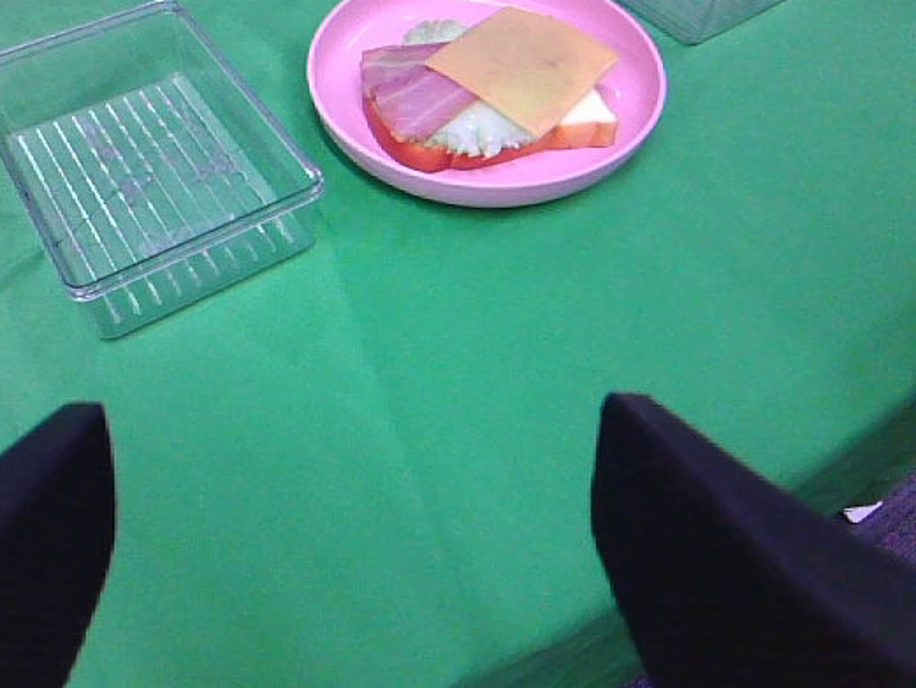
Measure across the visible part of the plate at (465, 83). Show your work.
Physical span: about 20.8 cm
Edges: (308, 83), (665, 83)
Apparent span = 665 - 308 = 357 px
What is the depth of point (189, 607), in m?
0.345
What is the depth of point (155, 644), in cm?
33.7
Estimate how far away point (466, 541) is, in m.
0.362
